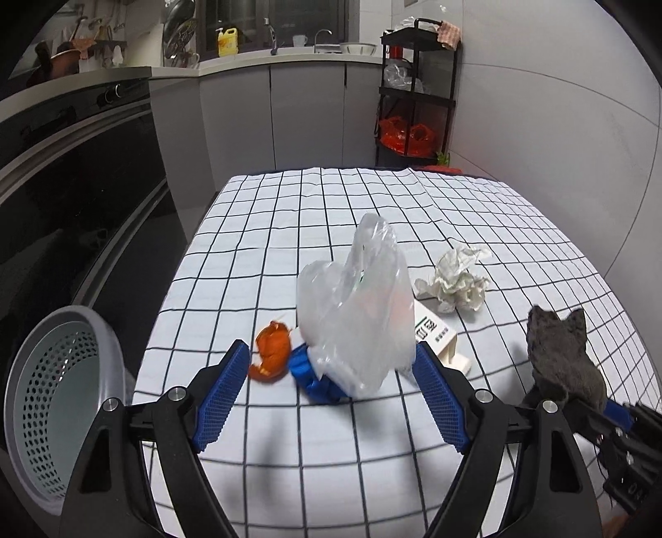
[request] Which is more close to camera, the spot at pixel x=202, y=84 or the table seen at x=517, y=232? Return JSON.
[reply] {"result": "table seen at x=517, y=232"}
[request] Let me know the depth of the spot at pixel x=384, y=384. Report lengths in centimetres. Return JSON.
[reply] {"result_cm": 18.1}
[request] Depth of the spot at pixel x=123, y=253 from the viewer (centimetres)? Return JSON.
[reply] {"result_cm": 46.8}
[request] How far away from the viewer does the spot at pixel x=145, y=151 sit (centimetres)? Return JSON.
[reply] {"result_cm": 53.1}
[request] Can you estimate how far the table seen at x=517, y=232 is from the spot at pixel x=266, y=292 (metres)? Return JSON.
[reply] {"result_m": 0.416}
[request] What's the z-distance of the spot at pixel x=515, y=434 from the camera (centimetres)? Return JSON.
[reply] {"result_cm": 5.4}
